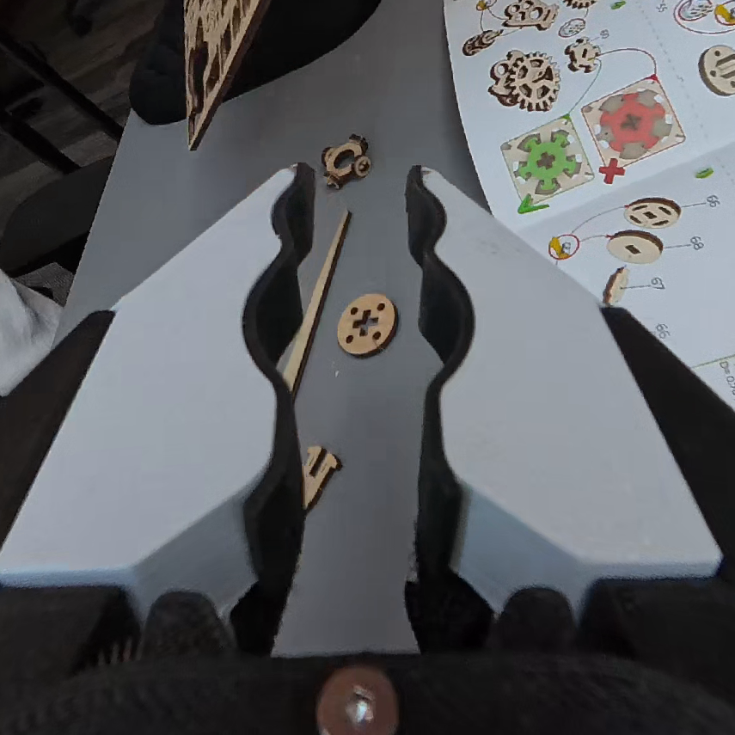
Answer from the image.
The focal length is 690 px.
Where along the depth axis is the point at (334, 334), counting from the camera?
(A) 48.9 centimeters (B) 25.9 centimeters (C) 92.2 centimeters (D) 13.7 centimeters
B
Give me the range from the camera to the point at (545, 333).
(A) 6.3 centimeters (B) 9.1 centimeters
B
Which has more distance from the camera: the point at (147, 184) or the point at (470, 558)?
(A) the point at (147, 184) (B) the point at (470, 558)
A
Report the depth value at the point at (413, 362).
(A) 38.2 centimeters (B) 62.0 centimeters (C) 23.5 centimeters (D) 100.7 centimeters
C
